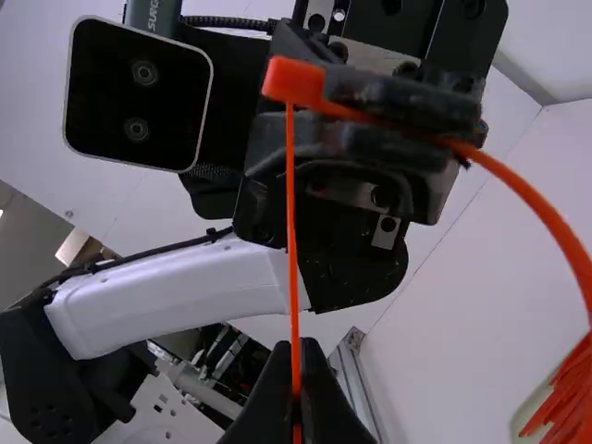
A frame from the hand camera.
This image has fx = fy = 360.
Q: At what distance from the camera does the spot at pixel 134,119 appear, in cm? Roughly is fine. Leave out the unit.
A: 12
Q: How far into the scene is the spot at pixel 342,202, counting from the camera, in cm? Roughly is fine. Leave out the unit.
A: 12
Q: So how far away from us is the spot at pixel 484,192 in this picture, in cm? Roughly is fine. Leave out the unit.
A: 74
Q: Are the camera and the spot at pixel 503,299 separated by more than 80 cm?
A: No
